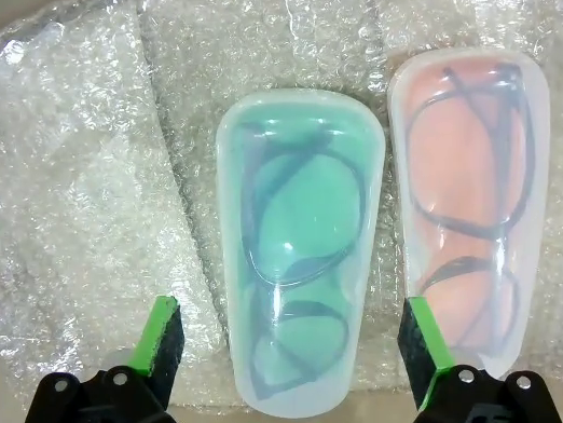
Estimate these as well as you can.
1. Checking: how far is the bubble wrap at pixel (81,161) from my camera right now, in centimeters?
About 16.1 cm.
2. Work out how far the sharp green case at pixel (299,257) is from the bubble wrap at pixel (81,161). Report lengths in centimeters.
About 10.8 cm.
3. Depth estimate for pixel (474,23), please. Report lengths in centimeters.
About 12.4 cm.
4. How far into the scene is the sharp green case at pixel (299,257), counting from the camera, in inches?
About 6.3 in.
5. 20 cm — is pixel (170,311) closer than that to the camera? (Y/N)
Y.
